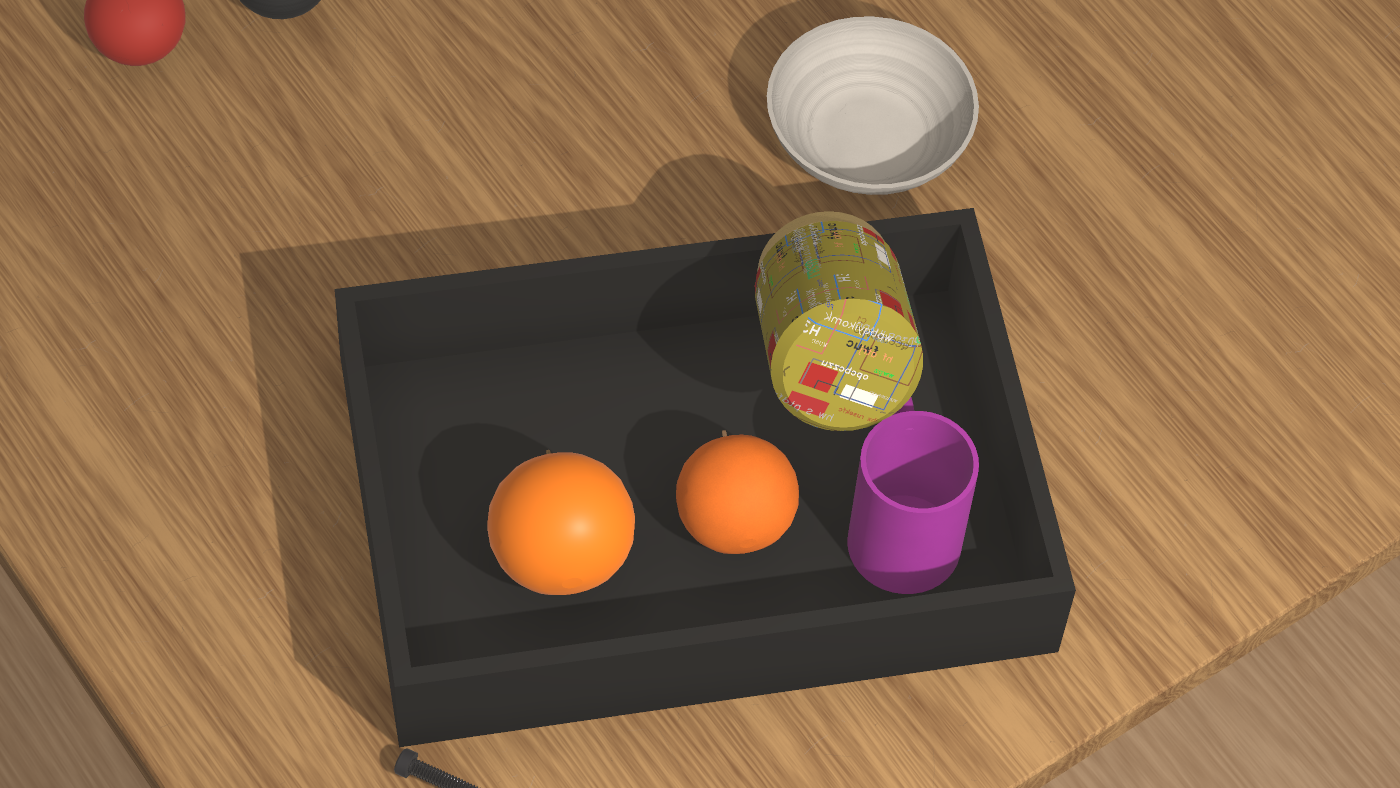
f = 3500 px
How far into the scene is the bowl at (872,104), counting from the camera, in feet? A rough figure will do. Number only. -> 7
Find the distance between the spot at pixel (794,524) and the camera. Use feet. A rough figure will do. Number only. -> 7
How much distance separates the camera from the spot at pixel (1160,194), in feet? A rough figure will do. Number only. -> 7
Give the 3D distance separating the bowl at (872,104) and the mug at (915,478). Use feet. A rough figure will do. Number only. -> 1
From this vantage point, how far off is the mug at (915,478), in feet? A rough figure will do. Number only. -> 7
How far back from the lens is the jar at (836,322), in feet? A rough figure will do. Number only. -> 6
